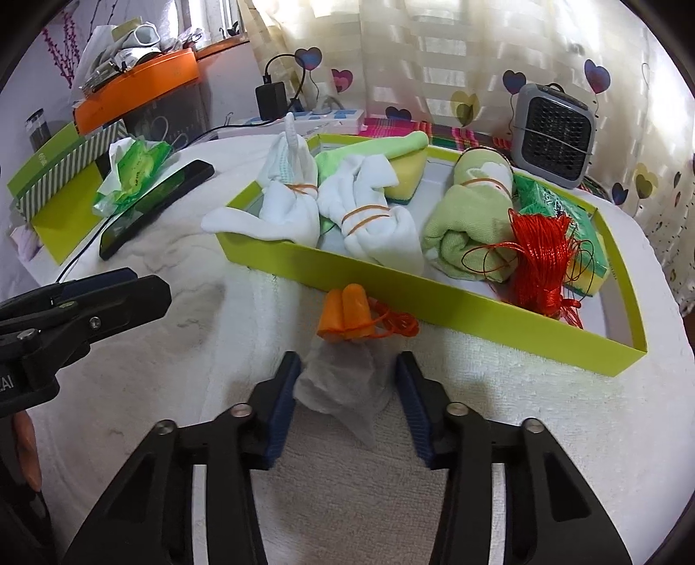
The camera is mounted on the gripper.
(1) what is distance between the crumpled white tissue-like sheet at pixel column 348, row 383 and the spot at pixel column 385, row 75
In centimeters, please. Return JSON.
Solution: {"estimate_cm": 46.2}
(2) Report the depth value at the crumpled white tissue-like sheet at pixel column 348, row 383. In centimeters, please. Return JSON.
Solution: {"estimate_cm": 10.7}
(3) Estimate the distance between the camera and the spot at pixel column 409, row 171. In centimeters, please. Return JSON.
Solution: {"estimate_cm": 17.7}
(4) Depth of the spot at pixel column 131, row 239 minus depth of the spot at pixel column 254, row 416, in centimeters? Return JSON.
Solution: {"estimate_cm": 13.4}
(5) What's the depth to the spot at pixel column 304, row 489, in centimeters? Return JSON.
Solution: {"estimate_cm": 8.9}
